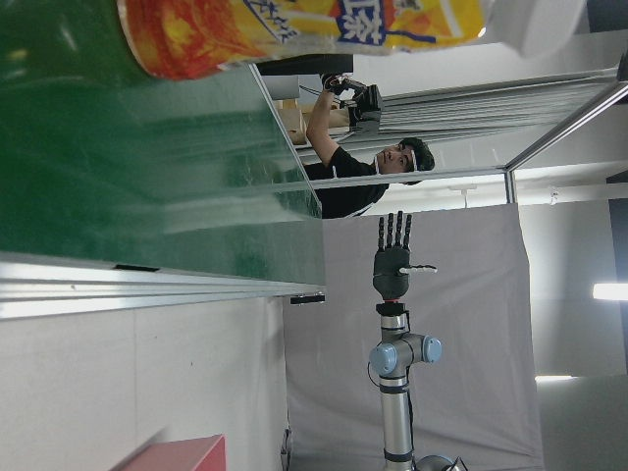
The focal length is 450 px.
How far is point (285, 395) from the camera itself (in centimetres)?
175.2

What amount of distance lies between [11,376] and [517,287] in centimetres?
171.0

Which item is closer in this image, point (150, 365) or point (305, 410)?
point (150, 365)

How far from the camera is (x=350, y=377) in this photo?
5.748ft

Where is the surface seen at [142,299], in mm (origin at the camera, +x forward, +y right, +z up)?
(232, -89, -33)

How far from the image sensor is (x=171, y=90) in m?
0.282

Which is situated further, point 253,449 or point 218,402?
point 253,449

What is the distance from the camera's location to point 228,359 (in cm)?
104.1

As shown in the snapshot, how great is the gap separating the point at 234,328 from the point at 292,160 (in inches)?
17.88

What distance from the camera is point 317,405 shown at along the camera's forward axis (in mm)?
1749

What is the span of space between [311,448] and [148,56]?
1.742 m

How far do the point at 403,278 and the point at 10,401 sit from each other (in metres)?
1.113

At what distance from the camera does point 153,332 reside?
27.06 inches

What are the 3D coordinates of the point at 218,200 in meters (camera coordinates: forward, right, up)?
(0.368, -0.079, 0.028)

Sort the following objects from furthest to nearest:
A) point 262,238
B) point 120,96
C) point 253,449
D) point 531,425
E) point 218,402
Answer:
1. point 531,425
2. point 253,449
3. point 218,402
4. point 262,238
5. point 120,96

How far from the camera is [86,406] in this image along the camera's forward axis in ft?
1.678

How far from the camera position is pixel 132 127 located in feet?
0.747

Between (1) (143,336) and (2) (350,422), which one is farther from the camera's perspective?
(2) (350,422)

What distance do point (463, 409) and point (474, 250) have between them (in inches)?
23.85

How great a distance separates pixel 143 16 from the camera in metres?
0.226

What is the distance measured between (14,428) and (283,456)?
1352mm

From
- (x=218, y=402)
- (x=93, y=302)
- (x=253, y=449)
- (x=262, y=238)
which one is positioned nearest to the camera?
(x=93, y=302)

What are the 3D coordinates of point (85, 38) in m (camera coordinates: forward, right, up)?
(0.191, -0.097, 0.083)
